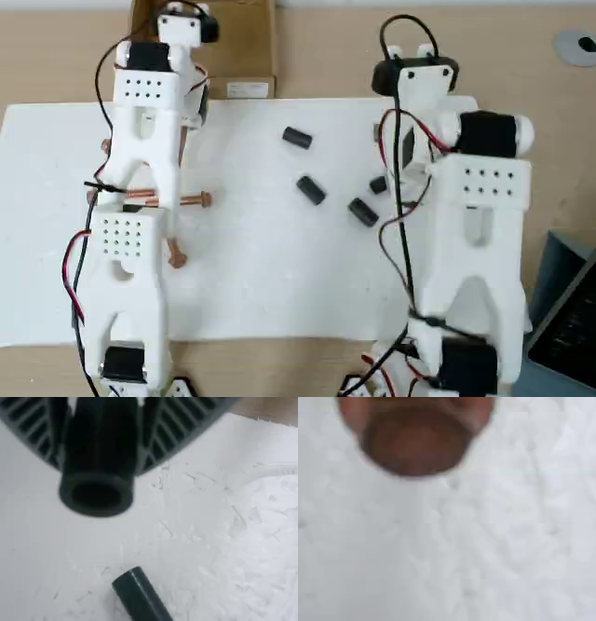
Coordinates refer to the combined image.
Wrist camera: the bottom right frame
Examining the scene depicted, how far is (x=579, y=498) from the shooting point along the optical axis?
0.167 meters

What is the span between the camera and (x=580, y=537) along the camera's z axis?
17.3 centimetres

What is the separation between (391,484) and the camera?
0.165 meters

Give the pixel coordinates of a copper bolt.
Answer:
(416, 408)

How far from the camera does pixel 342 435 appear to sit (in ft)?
0.518

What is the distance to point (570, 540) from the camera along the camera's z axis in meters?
0.173

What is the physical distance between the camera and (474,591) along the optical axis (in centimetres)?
18.1

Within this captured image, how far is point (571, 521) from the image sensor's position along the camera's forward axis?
0.559 ft

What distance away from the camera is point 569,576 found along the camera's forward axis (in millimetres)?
179

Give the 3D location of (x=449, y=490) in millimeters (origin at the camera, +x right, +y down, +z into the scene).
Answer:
(1, -8, 166)

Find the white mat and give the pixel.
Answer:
(505, 591)
